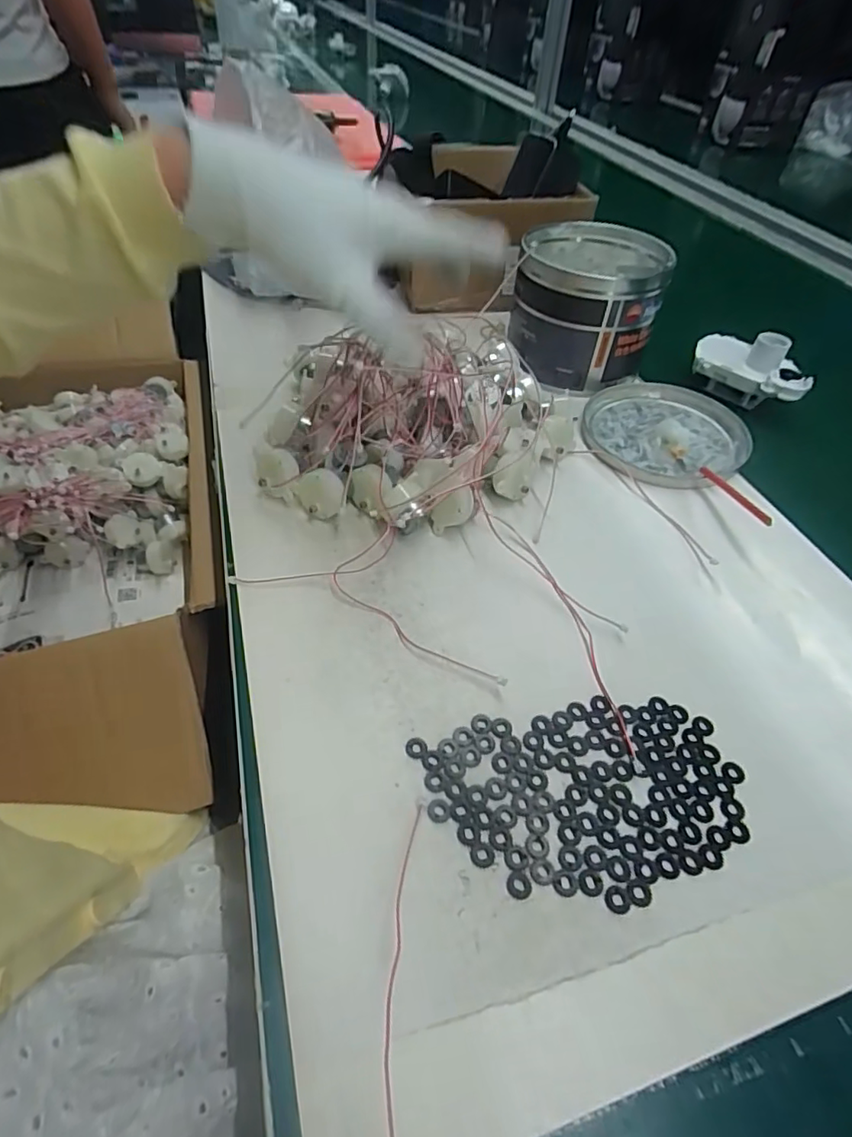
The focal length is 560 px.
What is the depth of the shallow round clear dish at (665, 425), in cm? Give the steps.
Opposite edges: (581, 415), (752, 452)
Real size: about 14.5 cm
Size in pixels = sqrt((752 - 581)^2 + (452 - 415)^2) = 175 px
Distance = focal length * real size / size in pixels = 560 * 14.5 / 175 = 46.4 cm
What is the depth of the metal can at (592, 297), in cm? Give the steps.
Opposite edges: (592, 221), (592, 393)
Real size: about 15.8 cm
Size in pixels = 393 - 221 = 172 px
Distance = focal length * real size / size in pixels = 560 * 15.8 / 172 = 51.4 cm
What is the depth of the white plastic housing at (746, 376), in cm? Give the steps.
Opposite edges: (692, 373), (800, 370)
Real size: about 9.7 cm
Size in pixels = sqrt((800 - 692)^2 + (373 - 370)^2) = 108 px
Distance = focal length * real size / size in pixels = 560 * 9.7 / 108 = 50.3 cm
